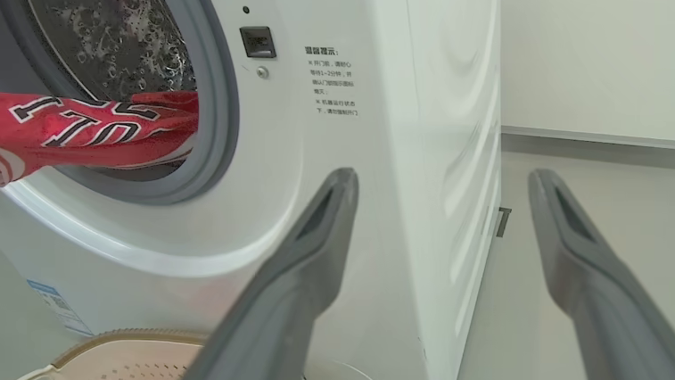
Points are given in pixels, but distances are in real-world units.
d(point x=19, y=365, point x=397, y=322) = 26.8 inches
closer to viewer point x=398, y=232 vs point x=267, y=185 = Point x=398, y=232
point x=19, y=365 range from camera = 30.5 inches
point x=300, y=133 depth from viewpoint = 12.5 inches
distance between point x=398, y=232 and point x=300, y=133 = 4.0 inches
